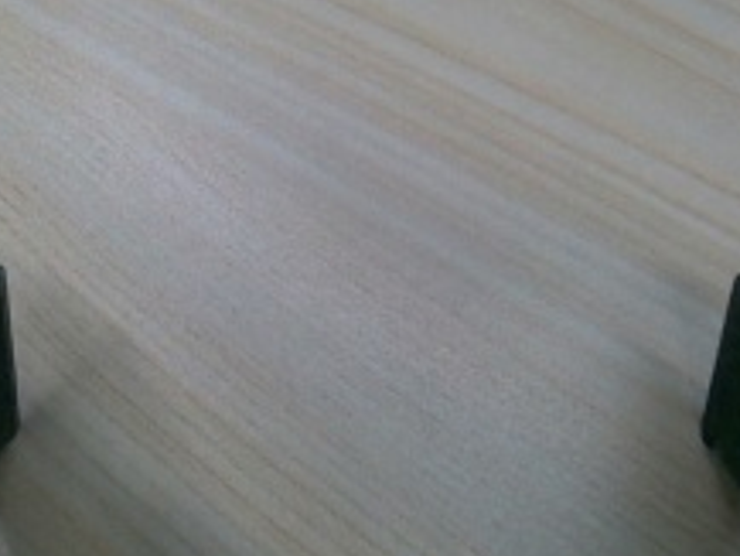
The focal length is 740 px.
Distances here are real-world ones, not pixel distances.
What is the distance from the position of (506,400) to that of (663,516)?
0.93 inches

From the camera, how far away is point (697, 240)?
11.8 cm

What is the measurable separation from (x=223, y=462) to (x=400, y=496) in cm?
2.3

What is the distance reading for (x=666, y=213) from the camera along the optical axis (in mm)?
120

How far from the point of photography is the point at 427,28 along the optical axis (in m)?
0.131

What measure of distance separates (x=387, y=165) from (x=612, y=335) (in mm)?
42

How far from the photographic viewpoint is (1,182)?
4.33 inches

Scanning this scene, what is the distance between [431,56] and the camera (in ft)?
0.421

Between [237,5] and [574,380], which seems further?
[237,5]

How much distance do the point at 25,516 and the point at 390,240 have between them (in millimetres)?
63

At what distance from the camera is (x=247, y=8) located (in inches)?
5.08

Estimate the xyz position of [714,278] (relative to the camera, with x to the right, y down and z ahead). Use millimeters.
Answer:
(50, 0, 116)

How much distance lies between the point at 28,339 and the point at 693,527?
0.302 feet

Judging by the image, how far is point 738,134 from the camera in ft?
0.418

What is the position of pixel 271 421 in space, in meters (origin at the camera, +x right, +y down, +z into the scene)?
(-0.014, 0.019, 0.100)

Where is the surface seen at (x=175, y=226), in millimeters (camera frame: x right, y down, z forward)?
(-30, -8, 110)

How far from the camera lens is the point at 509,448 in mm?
102

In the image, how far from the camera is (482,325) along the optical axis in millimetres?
109

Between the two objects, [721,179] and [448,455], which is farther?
[721,179]

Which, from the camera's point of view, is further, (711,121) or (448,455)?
(711,121)

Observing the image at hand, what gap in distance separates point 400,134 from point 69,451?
0.069 meters
